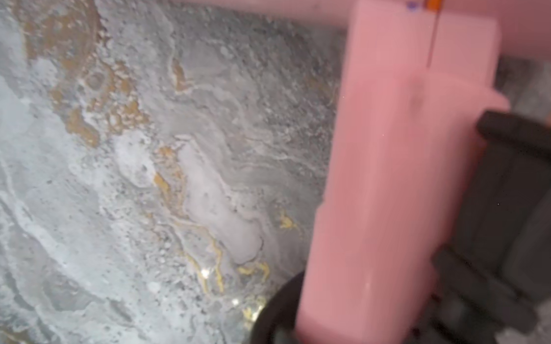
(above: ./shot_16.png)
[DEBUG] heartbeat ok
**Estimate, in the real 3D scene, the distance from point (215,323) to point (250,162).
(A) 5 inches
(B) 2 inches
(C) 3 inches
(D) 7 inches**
(B)

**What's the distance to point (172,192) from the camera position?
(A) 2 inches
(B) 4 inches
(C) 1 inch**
(B)

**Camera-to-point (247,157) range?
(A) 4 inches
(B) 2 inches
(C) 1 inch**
(A)

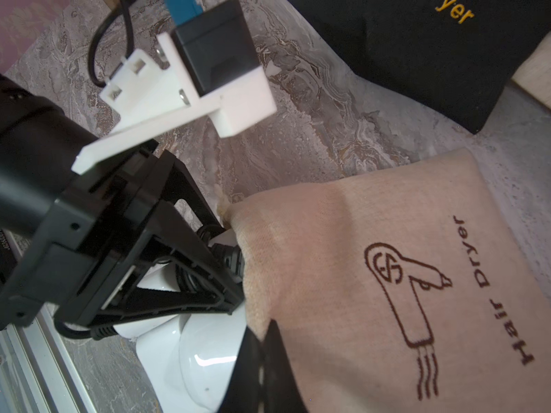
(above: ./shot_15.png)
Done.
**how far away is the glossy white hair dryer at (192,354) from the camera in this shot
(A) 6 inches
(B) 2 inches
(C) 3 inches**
(A)

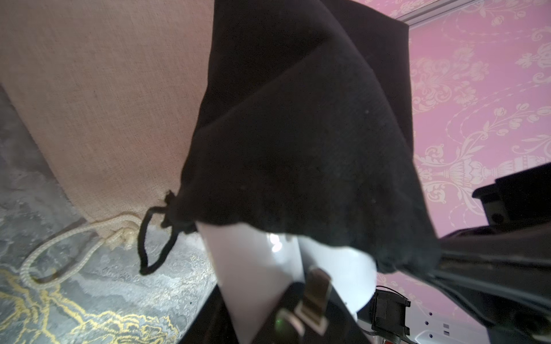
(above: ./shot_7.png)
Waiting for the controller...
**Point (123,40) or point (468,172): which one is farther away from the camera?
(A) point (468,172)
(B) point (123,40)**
(A)

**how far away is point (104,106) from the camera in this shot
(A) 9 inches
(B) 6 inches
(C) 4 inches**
(B)

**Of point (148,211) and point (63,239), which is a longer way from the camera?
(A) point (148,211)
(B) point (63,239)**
(A)

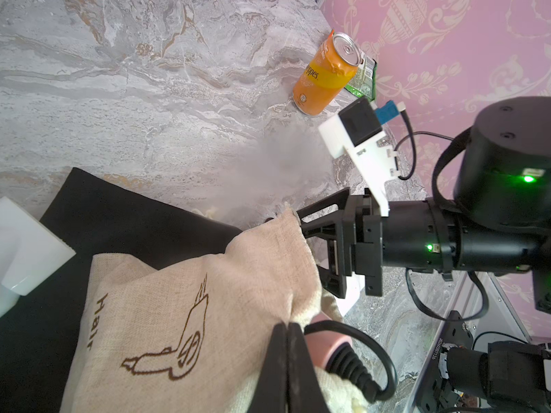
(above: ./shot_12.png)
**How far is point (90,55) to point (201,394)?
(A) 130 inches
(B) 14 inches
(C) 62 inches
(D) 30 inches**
(B)

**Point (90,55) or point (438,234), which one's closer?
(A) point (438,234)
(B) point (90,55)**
(A)

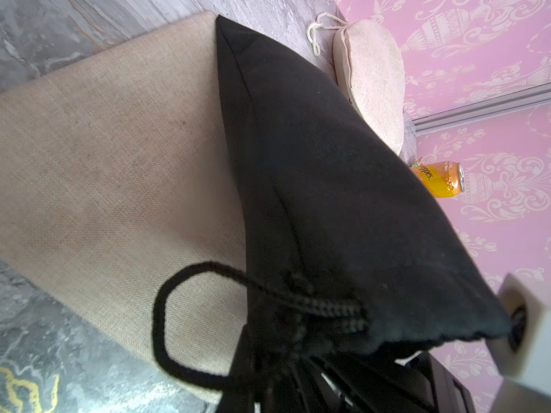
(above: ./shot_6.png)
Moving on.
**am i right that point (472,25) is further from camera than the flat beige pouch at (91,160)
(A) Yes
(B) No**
(A)

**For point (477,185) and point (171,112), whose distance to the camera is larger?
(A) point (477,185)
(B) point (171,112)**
(A)

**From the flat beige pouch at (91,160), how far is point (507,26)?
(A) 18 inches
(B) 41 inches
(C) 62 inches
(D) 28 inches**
(D)

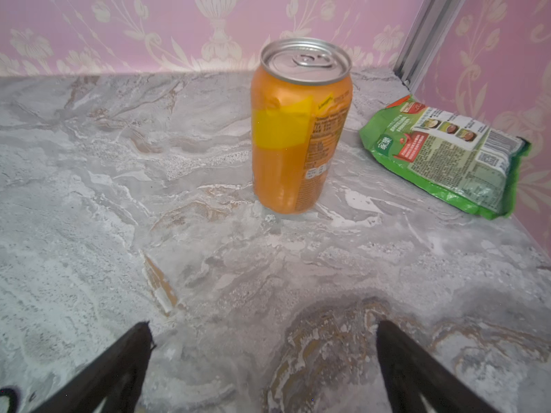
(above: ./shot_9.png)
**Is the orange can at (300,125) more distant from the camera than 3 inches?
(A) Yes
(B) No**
(A)

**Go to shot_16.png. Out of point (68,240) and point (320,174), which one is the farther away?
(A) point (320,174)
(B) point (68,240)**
(B)

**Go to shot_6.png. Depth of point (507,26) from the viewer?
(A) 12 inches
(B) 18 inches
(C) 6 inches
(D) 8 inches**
(B)

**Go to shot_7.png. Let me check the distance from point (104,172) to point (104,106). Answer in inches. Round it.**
2 inches.

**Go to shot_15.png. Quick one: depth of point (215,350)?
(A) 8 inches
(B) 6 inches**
(B)

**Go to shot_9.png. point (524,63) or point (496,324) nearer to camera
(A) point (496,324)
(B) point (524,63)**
(A)

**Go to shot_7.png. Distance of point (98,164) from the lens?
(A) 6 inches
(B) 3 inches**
(A)

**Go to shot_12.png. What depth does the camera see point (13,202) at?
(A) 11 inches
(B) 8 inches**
(B)

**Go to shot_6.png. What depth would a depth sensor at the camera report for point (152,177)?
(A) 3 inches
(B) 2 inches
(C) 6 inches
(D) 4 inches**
(C)

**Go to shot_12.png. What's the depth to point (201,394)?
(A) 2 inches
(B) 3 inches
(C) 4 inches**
(C)

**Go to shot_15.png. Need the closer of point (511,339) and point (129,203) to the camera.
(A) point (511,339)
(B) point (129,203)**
(B)

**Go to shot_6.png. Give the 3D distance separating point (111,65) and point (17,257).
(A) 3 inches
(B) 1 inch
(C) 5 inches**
(C)

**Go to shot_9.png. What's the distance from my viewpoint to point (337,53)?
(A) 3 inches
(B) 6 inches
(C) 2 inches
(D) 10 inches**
(B)

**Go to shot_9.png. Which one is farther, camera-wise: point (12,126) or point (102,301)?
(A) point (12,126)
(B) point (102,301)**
(A)

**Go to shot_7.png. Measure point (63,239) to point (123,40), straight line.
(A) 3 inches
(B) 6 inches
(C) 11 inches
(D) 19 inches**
(B)

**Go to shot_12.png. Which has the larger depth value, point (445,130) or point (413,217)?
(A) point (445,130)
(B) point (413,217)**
(A)

